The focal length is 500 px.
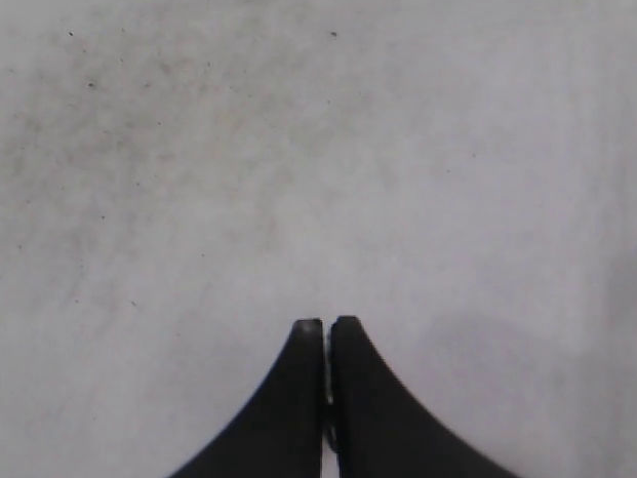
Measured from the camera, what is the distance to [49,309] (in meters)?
0.23

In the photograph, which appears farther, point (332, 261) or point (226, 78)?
point (226, 78)

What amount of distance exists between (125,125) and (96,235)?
6.7 centimetres

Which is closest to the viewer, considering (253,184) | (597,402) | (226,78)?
(597,402)

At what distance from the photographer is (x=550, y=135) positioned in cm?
18.9

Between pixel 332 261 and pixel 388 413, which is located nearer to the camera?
pixel 388 413

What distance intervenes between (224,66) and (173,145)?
5.3 cm

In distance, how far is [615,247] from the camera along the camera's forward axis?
0.16 metres

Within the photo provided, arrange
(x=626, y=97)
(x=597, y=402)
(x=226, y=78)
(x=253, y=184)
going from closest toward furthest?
(x=597, y=402), (x=626, y=97), (x=253, y=184), (x=226, y=78)

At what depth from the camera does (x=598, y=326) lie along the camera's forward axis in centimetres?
15.6

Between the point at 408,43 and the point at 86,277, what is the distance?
18.5 centimetres

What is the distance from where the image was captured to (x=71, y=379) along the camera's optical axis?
8.41 inches

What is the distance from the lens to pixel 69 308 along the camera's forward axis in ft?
0.76

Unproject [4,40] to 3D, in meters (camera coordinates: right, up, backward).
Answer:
(-0.224, 0.142, -0.360)

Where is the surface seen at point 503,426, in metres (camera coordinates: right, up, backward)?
(0.055, -0.056, -0.153)

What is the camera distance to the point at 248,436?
7.5 centimetres

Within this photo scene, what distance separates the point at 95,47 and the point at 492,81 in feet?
0.80

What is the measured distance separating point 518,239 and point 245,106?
14.6 cm

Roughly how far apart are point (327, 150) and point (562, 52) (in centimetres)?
10.4

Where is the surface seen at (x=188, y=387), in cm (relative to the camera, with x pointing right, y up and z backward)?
(-4.9, -5.6, -19.4)

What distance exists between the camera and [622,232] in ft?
0.54

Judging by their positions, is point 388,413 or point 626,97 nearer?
point 388,413

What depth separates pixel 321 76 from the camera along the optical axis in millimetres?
243
